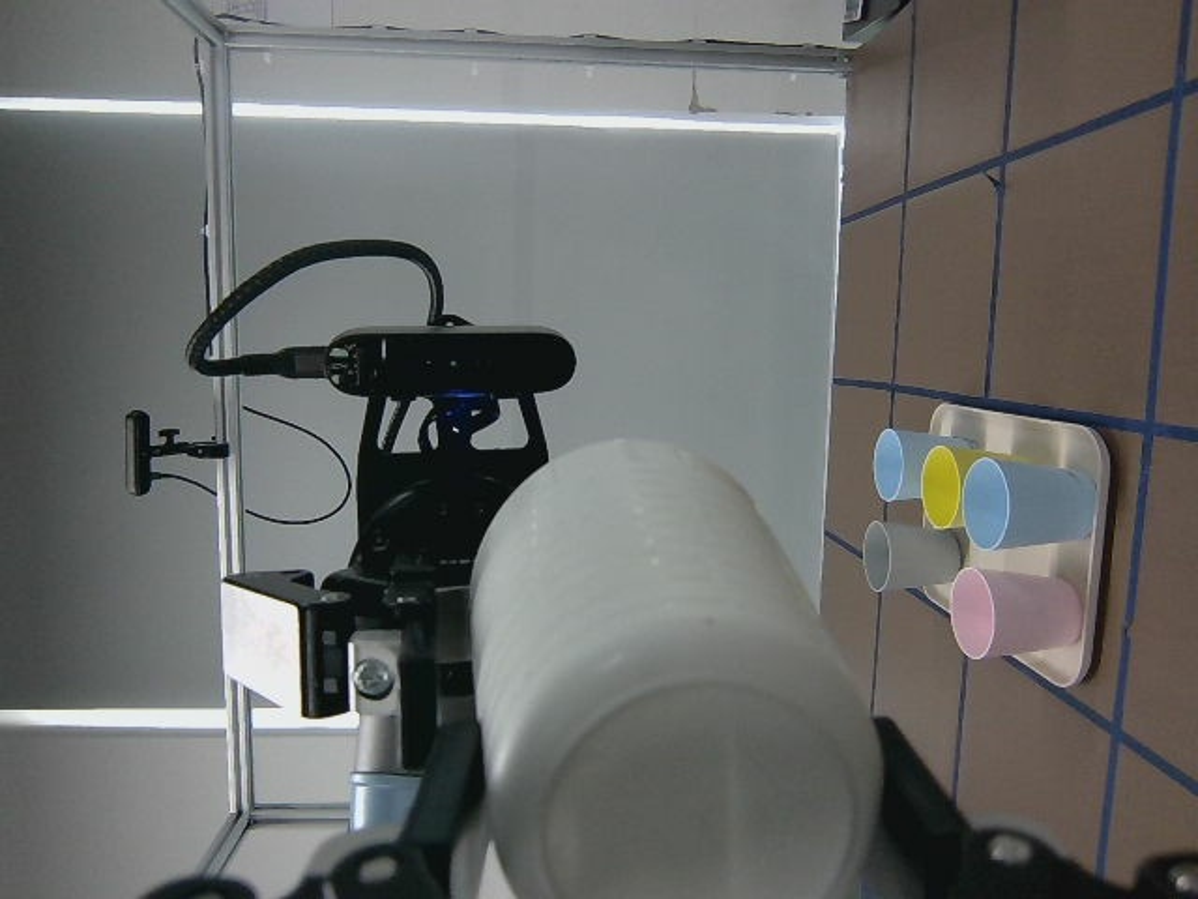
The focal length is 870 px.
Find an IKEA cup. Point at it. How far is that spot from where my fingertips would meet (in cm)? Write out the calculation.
Where the fingertips would meet: pixel (667, 765), depth ~ 16.0 cm
IKEA cup: pixel (1008, 613), depth ~ 69.3 cm
Forward = object depth - fingertip depth = 69.3 - 16.0 = 53.3 cm
Right of the fingertips ~ 31.2 cm
Down from the fingertips ~ 7.1 cm
Distance = sqrt(forward**2 + right**2 + down**2) = sqrt(53.3**2 + 31.2**2 + 7.1**2) = 62.2 cm
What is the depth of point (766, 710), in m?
0.122
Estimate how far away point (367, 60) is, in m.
1.336
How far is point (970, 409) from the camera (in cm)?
89.6
